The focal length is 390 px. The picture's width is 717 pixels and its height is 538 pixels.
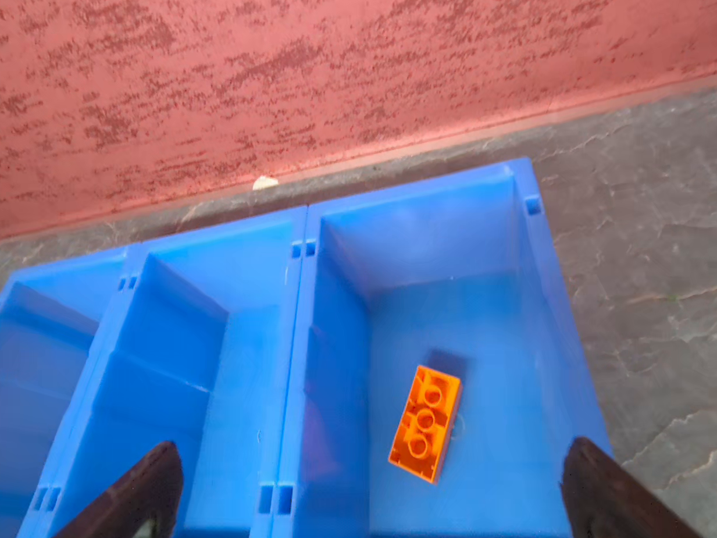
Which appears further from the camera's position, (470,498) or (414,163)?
(414,163)

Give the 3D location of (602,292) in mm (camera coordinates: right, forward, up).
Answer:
(185, 296, -16)

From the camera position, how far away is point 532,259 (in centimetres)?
21.6

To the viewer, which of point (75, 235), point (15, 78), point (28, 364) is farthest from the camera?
point (75, 235)

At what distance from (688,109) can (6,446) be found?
660mm

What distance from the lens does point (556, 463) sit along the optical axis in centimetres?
25.6

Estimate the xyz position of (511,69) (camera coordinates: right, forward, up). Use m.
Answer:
(0.151, 0.373, 0.185)

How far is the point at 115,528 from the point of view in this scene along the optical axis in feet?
0.250

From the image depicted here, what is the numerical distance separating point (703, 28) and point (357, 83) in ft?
1.043

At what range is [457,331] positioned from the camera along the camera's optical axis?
12.48 inches

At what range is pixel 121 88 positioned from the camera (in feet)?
1.349

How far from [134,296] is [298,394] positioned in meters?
0.170

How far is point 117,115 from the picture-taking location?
0.442m

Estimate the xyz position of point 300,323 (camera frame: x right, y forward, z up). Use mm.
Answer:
(-35, 242, -30)

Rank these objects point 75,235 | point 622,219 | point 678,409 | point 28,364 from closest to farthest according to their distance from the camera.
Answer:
point 678,409 < point 622,219 < point 28,364 < point 75,235

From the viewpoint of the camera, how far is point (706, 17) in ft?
1.065

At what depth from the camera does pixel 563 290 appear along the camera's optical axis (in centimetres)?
19.7

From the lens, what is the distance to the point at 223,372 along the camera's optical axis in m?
0.378

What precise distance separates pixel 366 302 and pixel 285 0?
0.255 metres

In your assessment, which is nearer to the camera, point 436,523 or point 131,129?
point 436,523

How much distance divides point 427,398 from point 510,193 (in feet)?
0.476

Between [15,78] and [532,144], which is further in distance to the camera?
[15,78]

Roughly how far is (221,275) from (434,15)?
0.286 m
